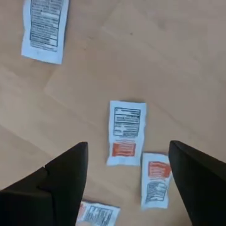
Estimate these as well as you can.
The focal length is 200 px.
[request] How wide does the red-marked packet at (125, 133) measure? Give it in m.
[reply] About 0.031 m across.
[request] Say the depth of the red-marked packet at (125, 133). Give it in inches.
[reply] About 7.0 in.
